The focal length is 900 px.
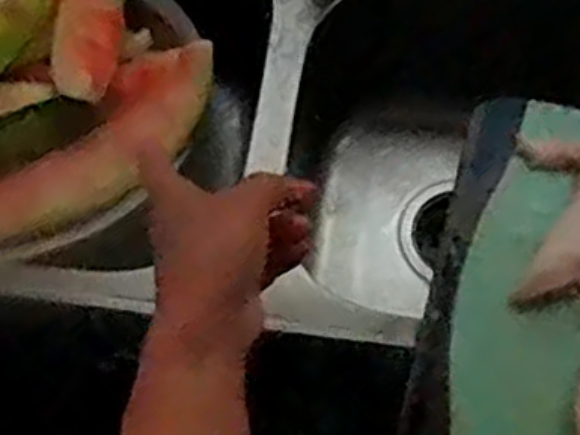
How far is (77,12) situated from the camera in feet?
2.583

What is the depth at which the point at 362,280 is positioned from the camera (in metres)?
0.805

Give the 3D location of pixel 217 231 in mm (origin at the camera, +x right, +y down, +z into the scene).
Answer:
(-36, 7, 447)

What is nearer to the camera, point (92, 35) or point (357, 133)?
point (92, 35)

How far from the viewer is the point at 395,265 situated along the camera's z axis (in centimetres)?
81.0

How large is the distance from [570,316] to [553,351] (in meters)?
0.026

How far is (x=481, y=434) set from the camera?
1.749ft

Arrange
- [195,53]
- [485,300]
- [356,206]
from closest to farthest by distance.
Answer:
[485,300]
[195,53]
[356,206]

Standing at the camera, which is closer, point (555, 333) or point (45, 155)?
point (555, 333)

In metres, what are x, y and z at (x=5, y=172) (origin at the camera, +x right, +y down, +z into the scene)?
(-0.229, -0.036, 0.715)

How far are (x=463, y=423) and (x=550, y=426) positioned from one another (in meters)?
0.055

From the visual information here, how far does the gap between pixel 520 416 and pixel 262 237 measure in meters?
0.207

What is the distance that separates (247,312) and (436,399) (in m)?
0.167

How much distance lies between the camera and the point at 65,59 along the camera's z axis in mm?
746

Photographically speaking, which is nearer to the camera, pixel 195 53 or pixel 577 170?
pixel 577 170

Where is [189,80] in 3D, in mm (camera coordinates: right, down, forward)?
(-82, -111, 725)

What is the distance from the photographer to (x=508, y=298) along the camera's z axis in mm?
567

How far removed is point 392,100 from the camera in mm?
897

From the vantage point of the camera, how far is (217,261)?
0.429 meters

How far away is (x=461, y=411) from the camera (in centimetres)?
53.7

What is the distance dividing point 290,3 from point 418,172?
21.7 cm

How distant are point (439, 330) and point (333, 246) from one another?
27.0cm

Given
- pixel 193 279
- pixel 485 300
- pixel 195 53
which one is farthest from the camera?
pixel 195 53
